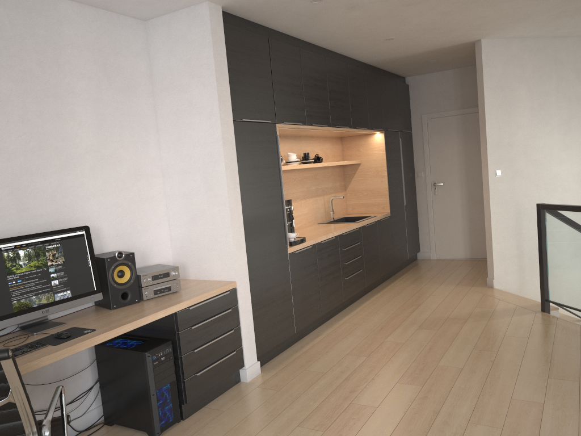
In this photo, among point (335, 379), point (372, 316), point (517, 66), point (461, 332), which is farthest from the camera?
point (517, 66)

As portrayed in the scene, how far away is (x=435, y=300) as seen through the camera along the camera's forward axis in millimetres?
5340

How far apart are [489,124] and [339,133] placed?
1636mm

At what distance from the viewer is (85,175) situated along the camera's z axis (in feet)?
10.7

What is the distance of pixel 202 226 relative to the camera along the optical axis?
3.71 meters

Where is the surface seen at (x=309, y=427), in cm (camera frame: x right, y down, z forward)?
(11, 123, 295)

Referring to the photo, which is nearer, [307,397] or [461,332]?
[307,397]

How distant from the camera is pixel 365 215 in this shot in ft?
21.0

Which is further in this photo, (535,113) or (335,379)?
(535,113)

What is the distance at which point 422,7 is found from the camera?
402 cm

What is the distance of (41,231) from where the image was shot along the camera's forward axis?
2.98 meters

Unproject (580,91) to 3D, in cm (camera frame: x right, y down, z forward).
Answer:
(329, -143, 571)

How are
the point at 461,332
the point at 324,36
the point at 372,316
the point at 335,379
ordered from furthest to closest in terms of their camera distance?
the point at 372,316 > the point at 324,36 > the point at 461,332 > the point at 335,379

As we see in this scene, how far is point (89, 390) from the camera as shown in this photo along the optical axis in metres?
3.21

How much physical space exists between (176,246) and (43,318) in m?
1.14

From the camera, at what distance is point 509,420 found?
9.24 ft

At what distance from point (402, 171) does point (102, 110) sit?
4.55 meters

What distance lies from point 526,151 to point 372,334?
2.83 meters

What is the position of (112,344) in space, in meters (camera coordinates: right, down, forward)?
(-1.12, 0.79, 3.16)

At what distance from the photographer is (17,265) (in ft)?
8.88

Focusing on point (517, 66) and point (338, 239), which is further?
point (517, 66)

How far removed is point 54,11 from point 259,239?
2034 mm

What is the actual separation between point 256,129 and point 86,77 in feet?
4.12
